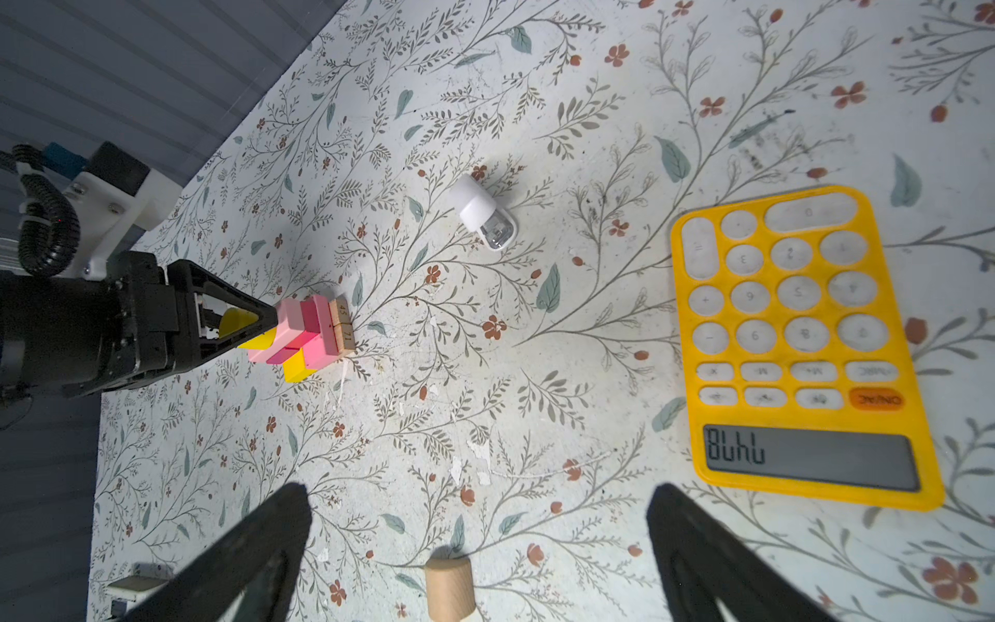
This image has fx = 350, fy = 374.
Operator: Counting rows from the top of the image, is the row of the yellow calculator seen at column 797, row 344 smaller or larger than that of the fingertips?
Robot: Smaller.
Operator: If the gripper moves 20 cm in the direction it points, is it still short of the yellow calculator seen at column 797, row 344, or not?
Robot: No.
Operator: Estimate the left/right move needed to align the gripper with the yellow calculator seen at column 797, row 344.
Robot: Right by 156 mm.
